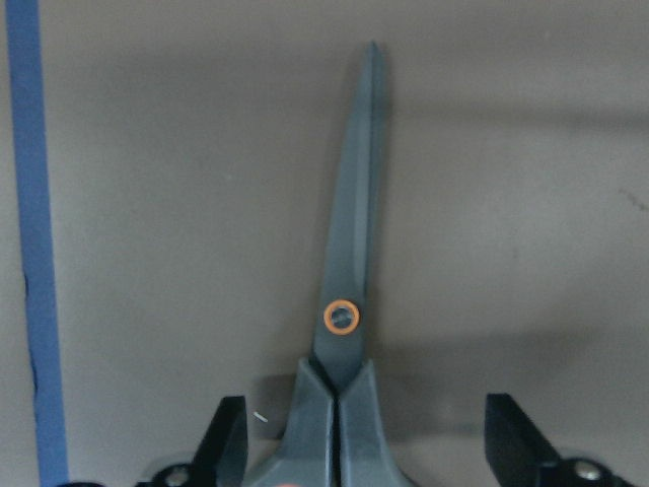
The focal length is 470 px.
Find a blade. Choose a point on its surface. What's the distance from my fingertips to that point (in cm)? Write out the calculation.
Where the fingertips would meet: at (363, 413), depth ≈ 16.0 cm
Blade: at (339, 354), depth ≈ 14.5 cm
Forward = object depth - fingertip depth = 14.5 - 16.0 = -1.5 cm
Right of the fingertips ≈ -0.9 cm
Down from the fingertips ≈ -2.4 cm
Distance = √(forward² + right² + down²) = √((-1.5)² + (-0.9)² + (-2.4)²) = 3.0 cm
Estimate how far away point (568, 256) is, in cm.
14.9
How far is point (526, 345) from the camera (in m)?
0.153
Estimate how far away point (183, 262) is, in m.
0.149
